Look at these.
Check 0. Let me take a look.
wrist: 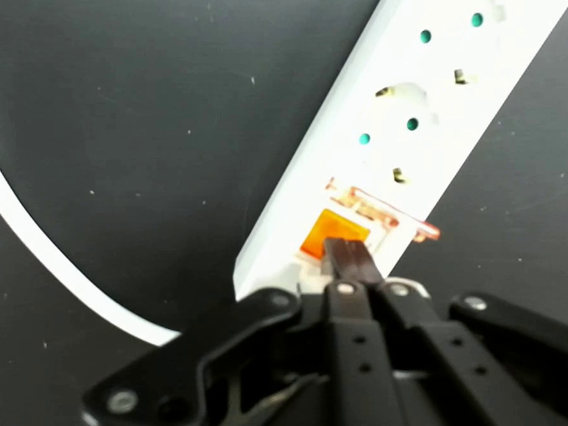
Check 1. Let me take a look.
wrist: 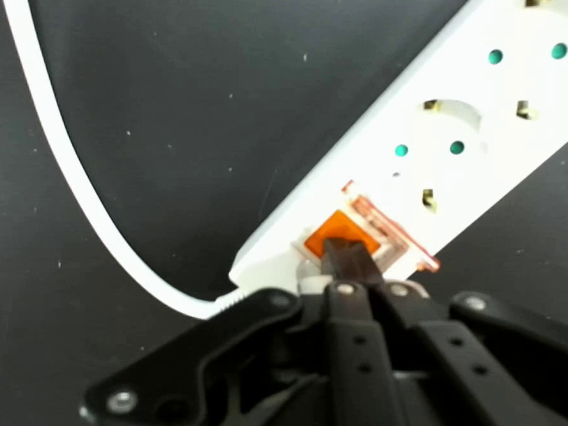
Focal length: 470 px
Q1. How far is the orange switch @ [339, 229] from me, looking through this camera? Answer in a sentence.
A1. The range from the camera to the orange switch @ [339, 229] is 6.7 inches.

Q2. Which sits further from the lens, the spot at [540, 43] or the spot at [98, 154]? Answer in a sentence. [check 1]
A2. Of the spot at [98, 154] and the spot at [540, 43], the more remote from the camera is the spot at [98, 154].

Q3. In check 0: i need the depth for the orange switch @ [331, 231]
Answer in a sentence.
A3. From the lens, the orange switch @ [331, 231] is about 7.0 inches away.

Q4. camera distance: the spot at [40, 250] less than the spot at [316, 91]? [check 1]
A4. Nope.

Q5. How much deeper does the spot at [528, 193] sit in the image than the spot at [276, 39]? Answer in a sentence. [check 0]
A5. Taking the spot at [276, 39] as the reference, the spot at [528, 193] is farther away by 1.3 inches.

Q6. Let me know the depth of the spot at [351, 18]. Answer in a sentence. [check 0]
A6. The camera is separated from the spot at [351, 18] by 7.5 inches.

